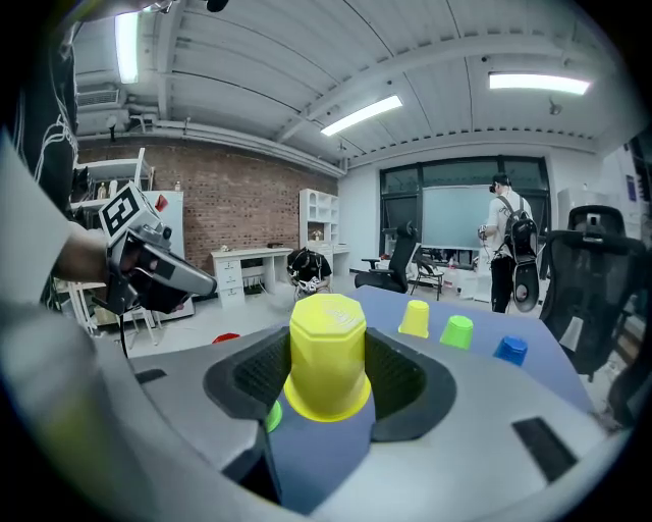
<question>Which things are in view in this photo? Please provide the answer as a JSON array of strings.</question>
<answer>["gripper", "plastic cups", "table", "office chairs", "person", "backpack", "window", "brick wall", "white desk", "shelves", "ceiling lights", "black-and-white square marker"]</answer>
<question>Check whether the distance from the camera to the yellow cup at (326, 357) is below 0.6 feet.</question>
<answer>Yes</answer>
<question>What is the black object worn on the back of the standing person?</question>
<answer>A backpack</answer>
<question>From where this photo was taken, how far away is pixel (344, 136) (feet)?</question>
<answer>8.3 feet</answer>
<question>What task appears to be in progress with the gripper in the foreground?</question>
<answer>Picking up or stacking plastic cups</answer>
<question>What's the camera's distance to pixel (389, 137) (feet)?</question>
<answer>8.0 feet</answer>
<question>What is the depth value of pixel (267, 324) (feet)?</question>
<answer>5.2 feet</answer>
